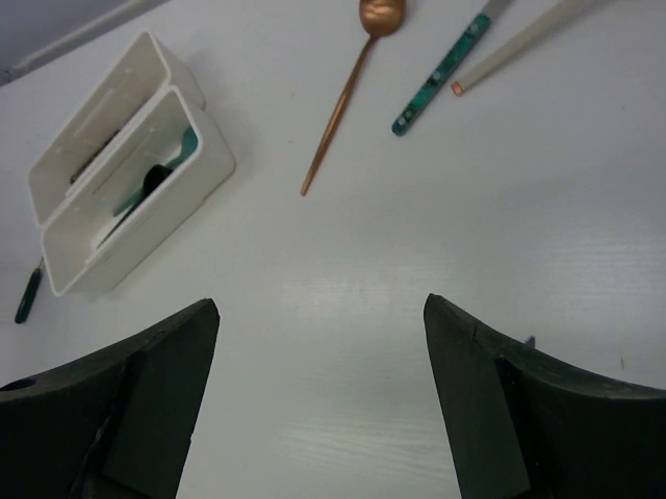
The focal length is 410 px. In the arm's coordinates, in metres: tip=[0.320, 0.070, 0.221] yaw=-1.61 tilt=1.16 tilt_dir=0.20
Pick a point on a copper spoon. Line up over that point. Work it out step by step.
Copper spoon: pixel (382, 16)
Where the gripper would land: (450, 326)
Gap right in the picture: about -0.033 m
Gap up in the picture: about 0.276 m
Picture right, in the arm's axes = (cos(yaw), sin(yaw)) = (cos(-1.61), sin(-1.61)) = (-0.039, -0.999)
Picture up, in the arm's axes = (-sin(yaw), cos(yaw)) = (0.999, -0.039)
Move = gap right * picture right + gap up * picture up = -0.033 * (-0.039, -0.999) + 0.276 * (0.999, -0.039) = (0.277, 0.022) m
Goal = tip + move = (0.320, 0.070) + (0.277, 0.022) = (0.597, 0.092) m
Length of the move = sqrt(0.277^2 + 0.022^2) = 0.278 m
Lined up before the move (within 0.02 m)? 0.278 >= 0.02, so no
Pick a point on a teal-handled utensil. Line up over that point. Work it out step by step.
Teal-handled utensil: pixel (477, 28)
Where the gripper would land: (450, 326)
Gap right in the picture: about 0.045 m
Gap up in the picture: about 0.235 m
Picture right, in the arm's axes = (cos(yaw), sin(yaw)) = (cos(-1.61), sin(-1.61)) = (-0.039, -0.999)
Picture up, in the arm's axes = (-sin(yaw), cos(yaw)) = (0.999, -0.039)
Move = gap right * picture right + gap up * picture up = 0.045 * (-0.039, -0.999) + 0.235 * (0.999, -0.039) = (0.233, -0.054) m
Goal = tip + move = (0.320, 0.070) + (0.233, -0.054) = (0.553, 0.016) m
Length of the move = sqrt(0.233^2 + (-0.054)^2) = 0.239 m
Lined up before the move (within 0.02 m)? 0.239 >= 0.02, so no
